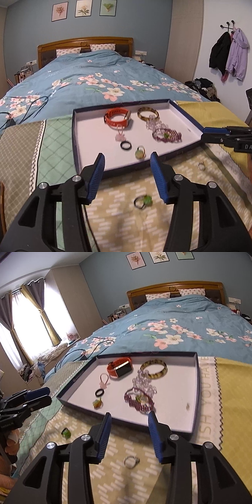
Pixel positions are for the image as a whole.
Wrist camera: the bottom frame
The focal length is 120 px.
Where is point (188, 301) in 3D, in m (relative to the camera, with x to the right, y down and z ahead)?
(0.870, -1.111, 1.271)

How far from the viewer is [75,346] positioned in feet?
3.564

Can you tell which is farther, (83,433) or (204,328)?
(204,328)

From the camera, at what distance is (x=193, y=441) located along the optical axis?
12.5cm

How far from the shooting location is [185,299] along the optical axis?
51.99 inches

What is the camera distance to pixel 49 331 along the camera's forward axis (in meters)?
2.031

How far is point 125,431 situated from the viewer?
17.5 centimetres

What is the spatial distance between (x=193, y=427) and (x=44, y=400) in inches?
8.67

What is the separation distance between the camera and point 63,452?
2.47 inches

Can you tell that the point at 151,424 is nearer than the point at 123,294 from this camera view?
Yes

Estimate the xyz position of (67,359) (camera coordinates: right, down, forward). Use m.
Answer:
(-0.481, -0.153, 0.886)

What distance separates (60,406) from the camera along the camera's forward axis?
0.283 m

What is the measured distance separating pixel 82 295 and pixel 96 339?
6.742 ft

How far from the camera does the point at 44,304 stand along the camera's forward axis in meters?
1.721

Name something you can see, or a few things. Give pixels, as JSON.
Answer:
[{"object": "tortoiseshell bangle", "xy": [154, 368]}, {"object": "navy-rimmed white tray", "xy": [196, 387]}, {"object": "yellow cloth", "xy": [245, 407]}, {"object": "purple bead bracelet", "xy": [139, 400]}, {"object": "green bead ring", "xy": [65, 433]}, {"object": "black ring", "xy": [99, 392]}]

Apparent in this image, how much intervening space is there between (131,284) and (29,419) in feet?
8.502

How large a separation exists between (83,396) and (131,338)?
17.20 inches

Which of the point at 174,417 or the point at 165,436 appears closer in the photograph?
the point at 165,436
